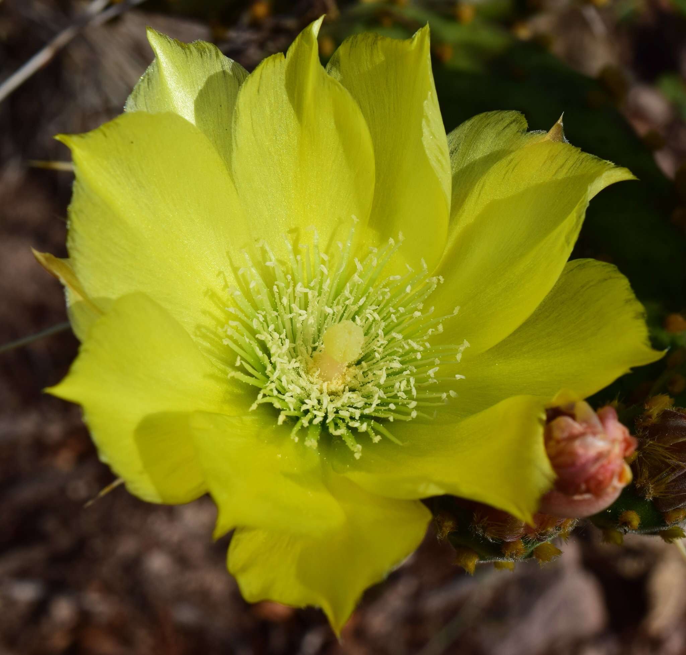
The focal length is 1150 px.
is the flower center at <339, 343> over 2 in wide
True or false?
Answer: false
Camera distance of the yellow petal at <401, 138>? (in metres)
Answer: 0.157
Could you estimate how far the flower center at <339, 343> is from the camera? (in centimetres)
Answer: 16.2
